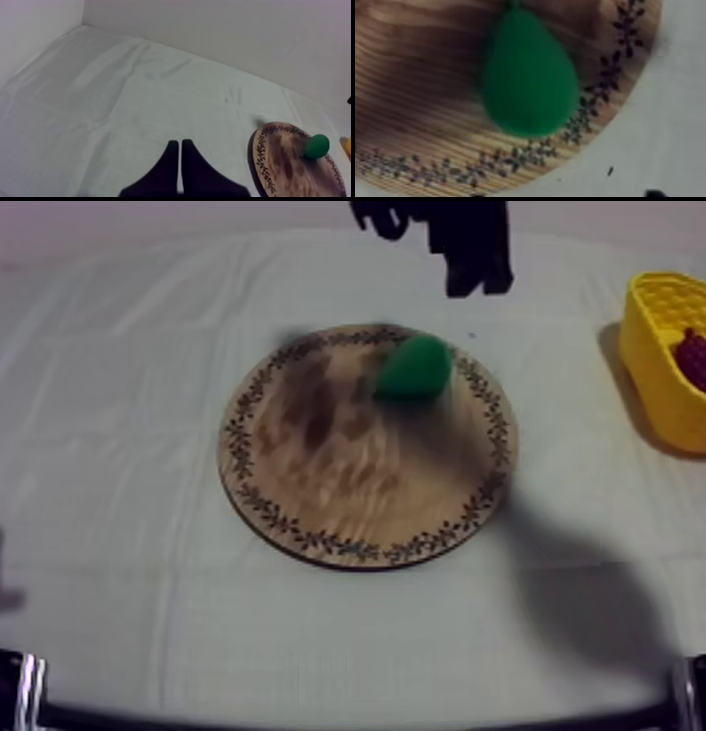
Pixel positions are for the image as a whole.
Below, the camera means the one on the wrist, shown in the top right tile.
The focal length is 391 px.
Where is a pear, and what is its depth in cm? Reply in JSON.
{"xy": [528, 78], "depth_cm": 21.6}
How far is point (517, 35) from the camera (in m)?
0.222
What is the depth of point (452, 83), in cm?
25.4
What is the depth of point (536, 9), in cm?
25.4
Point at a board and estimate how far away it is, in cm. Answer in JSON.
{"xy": [375, 37], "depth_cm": 23.0}
